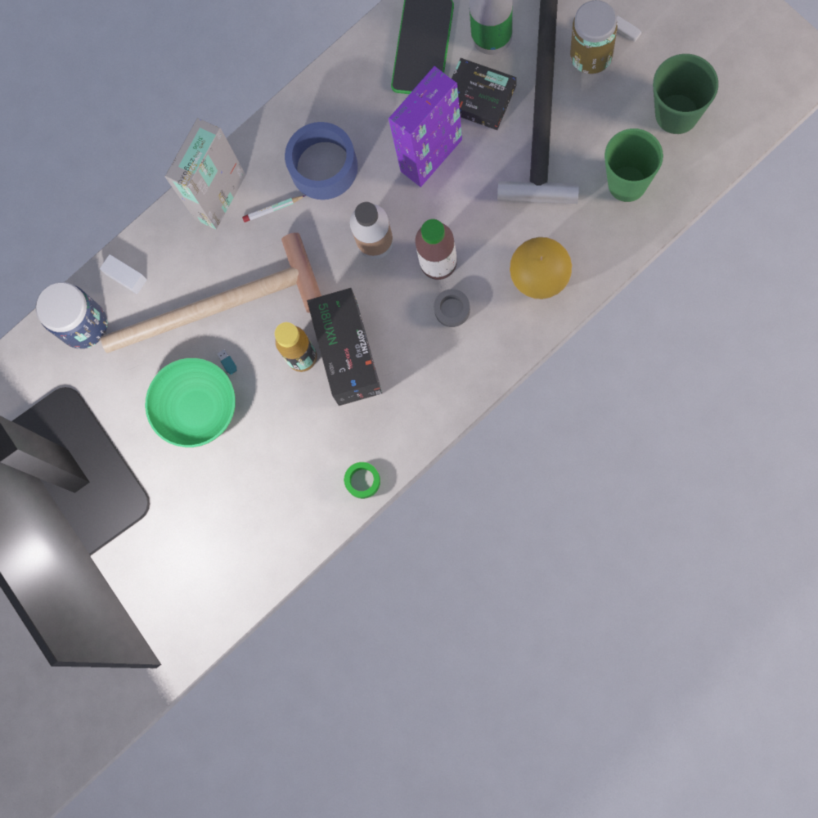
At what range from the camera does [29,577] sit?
1360 mm

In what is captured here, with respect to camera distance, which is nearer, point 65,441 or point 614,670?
point 65,441

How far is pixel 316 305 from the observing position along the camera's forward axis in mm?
1781

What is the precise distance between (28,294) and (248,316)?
3.671 ft

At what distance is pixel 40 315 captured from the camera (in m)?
1.77

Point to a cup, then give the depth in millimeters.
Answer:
(631, 163), 1845 millimeters

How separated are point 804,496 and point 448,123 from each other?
4.005ft

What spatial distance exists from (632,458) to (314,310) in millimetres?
1062

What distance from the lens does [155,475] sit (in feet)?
5.99

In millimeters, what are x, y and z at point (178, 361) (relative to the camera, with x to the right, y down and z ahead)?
(-311, -65, 1812)

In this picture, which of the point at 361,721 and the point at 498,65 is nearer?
the point at 498,65

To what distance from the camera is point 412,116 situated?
5.578ft

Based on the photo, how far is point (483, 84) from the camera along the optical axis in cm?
186.9

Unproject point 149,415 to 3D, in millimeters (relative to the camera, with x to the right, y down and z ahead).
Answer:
(-349, 9, 1803)

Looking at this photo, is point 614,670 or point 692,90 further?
point 614,670

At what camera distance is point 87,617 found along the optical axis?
146.2 centimetres

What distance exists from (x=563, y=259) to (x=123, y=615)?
72.3cm

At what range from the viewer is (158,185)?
9.313ft
